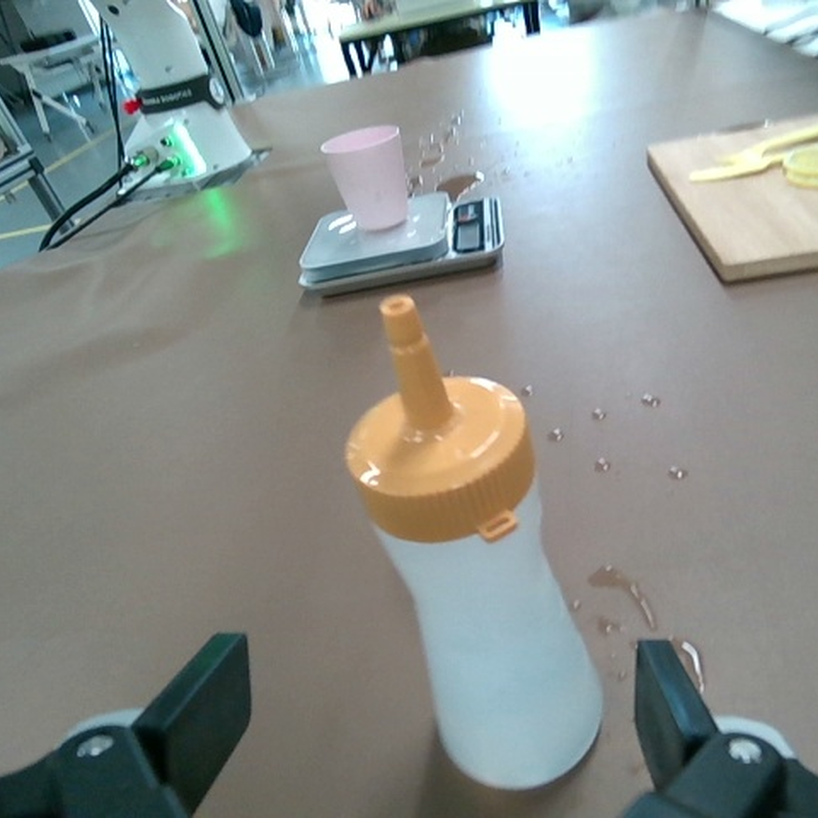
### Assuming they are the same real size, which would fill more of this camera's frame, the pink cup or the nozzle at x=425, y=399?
The nozzle

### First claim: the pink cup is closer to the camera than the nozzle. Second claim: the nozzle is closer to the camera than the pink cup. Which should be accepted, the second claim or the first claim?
The second claim

